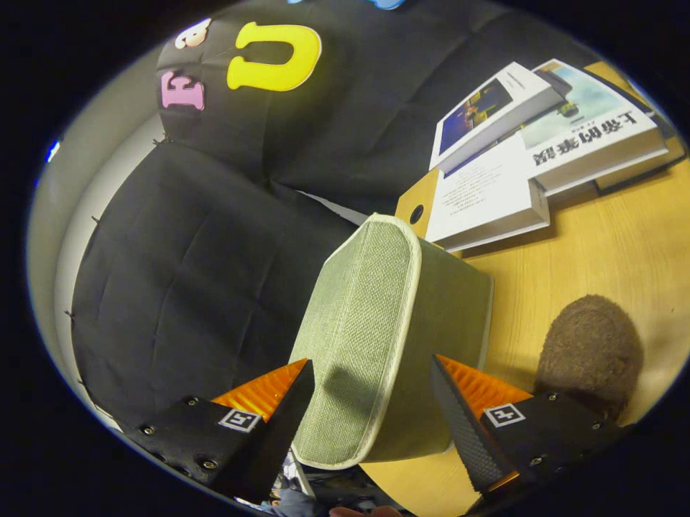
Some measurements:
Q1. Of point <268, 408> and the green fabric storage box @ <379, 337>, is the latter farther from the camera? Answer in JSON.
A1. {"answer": true}

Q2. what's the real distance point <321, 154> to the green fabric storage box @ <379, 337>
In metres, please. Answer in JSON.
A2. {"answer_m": 0.786}

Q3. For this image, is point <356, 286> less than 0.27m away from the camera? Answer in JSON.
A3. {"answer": true}

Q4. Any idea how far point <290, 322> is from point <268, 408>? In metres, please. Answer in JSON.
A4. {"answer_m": 0.873}

